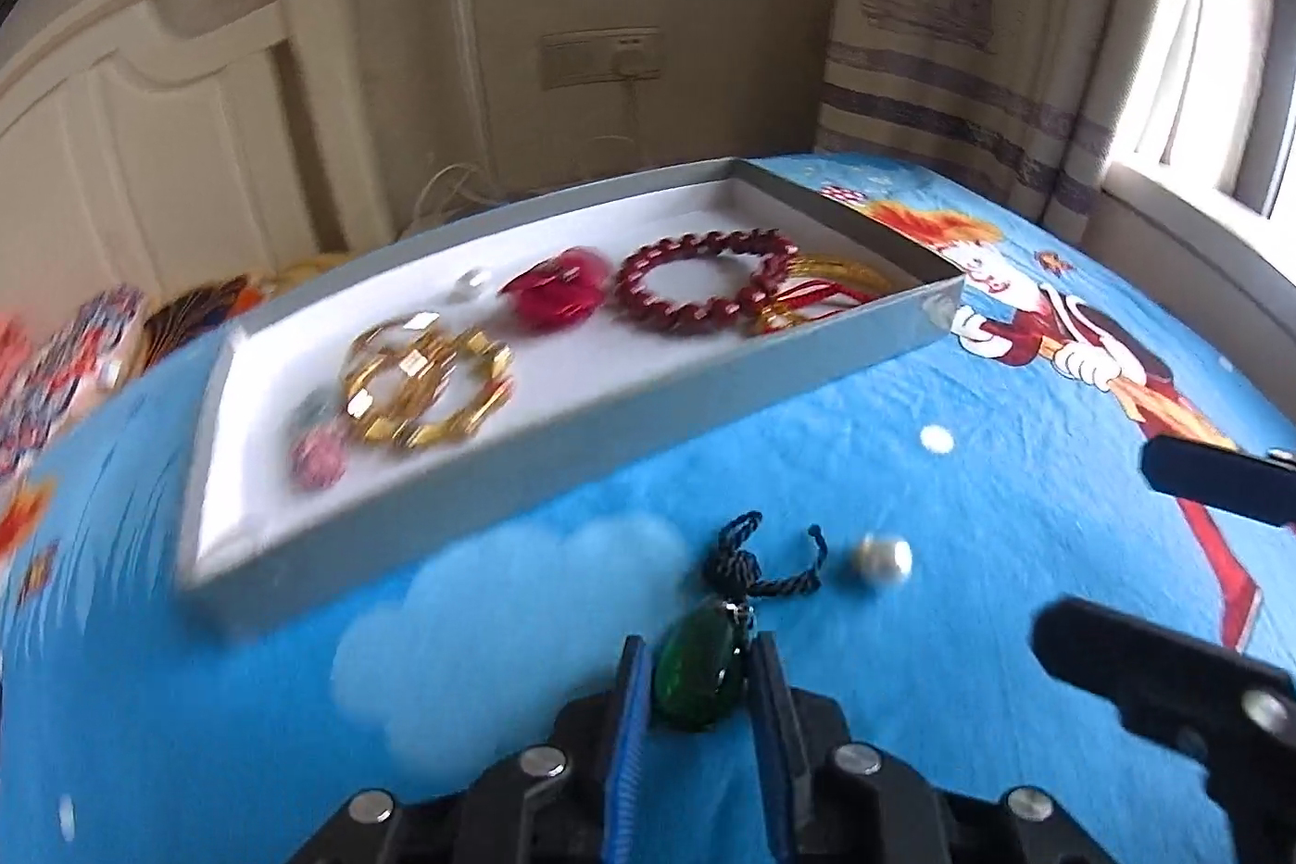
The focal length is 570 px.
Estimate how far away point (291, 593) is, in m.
0.124
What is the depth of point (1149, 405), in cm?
20.2
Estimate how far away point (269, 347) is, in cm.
20.1
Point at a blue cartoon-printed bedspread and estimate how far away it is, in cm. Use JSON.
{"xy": [1028, 429], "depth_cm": 18.4}
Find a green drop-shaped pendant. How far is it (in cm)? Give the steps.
Position in the image: (699, 663)
Endpoints: (693, 731), (705, 603)
Apparent span = √((705 − 693)² + (731 − 603)²) = 129 px
True span ≈ 2.9 cm
Distance from the camera = focal length × true span / apparent span = 570 × 2.9 / 129 = 12.8 cm
